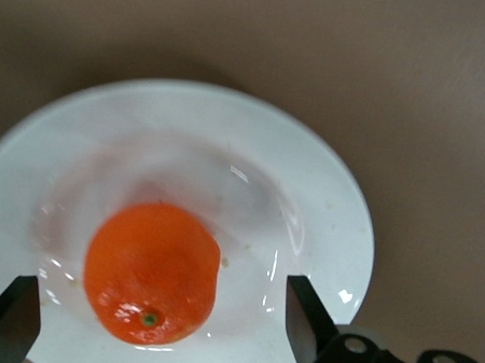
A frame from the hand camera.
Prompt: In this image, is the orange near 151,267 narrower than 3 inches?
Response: yes

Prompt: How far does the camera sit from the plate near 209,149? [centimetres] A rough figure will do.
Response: 21 centimetres

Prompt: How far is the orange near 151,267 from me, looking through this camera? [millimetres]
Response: 187 millimetres

